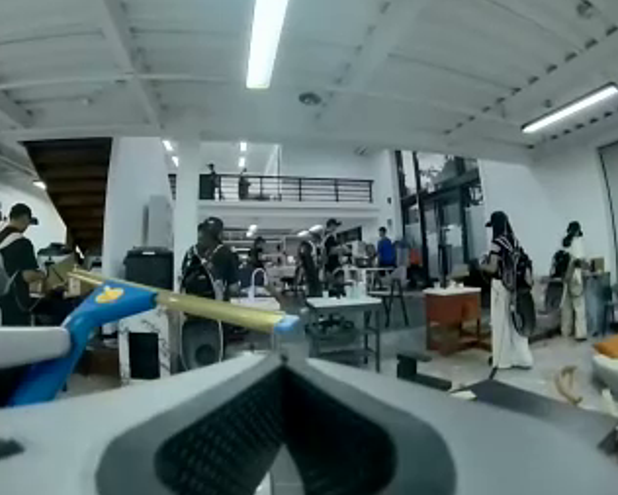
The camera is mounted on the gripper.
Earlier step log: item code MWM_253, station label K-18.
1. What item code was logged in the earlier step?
MWM_253
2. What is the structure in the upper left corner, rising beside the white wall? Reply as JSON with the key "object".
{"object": "staircase"}
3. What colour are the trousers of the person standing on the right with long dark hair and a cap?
White
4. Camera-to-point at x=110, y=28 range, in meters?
~1.40 metres
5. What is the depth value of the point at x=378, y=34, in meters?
~1.82 metres
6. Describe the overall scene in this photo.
This is a large indoor workspace with white walls, bright ceiling lights and an upper level behind a railing. Several people, many in dark tops and caps and some carrying gear on their backs, are standing around work tables. Part of a gripper fills the bottom of the view.
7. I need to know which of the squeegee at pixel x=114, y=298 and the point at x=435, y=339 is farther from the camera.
the point at x=435, y=339
